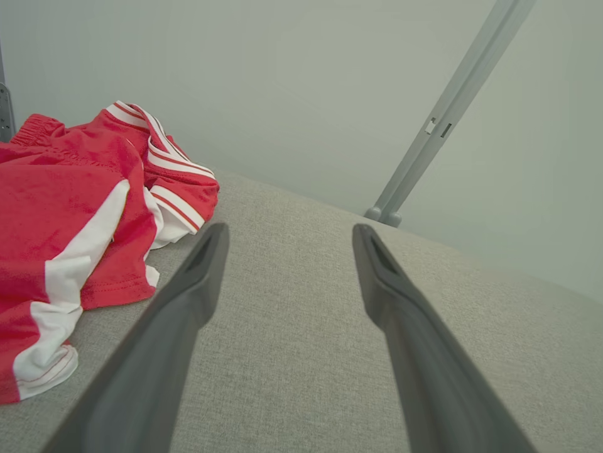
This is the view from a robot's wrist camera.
The range from the camera to point (450, 204) is 78.9 cm.
Looking through the camera, point (233, 73) is about 60.2 cm away.
Measured point to point, point (233, 73) and point (215, 155) are 18.7 cm apart.
Along the camera's viewing axis, point (576, 335) is 45.1 cm out.
The camera sees point (353, 355) at a depth of 26.5 cm.
From the look of it, point (215, 155) is 70.2 cm from the camera.
The depth of point (313, 63) is 59.6 cm.
